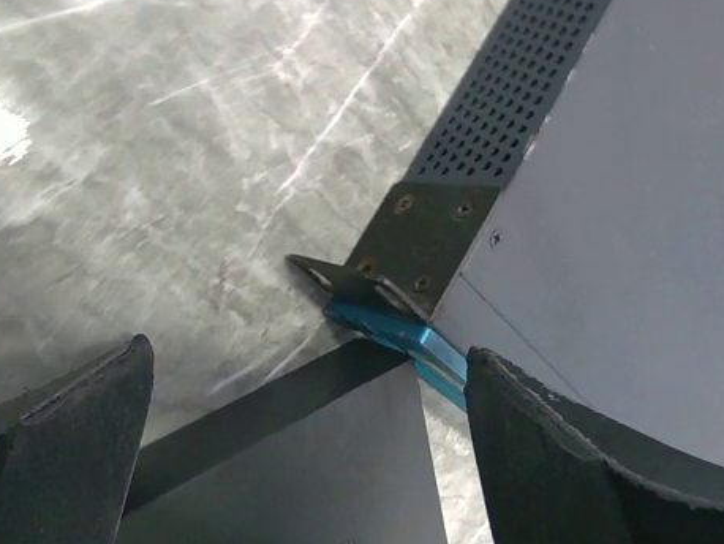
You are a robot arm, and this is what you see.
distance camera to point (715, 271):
24.3cm
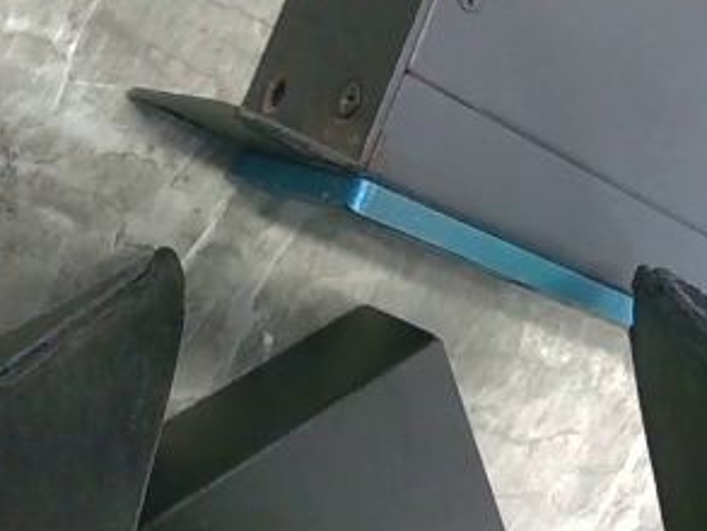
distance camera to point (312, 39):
14.8cm
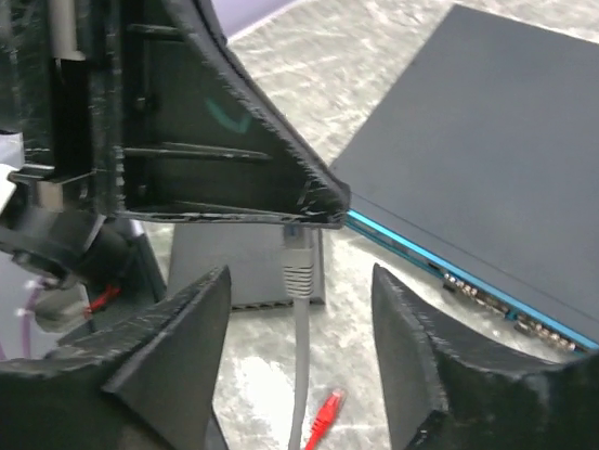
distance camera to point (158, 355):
8.3cm
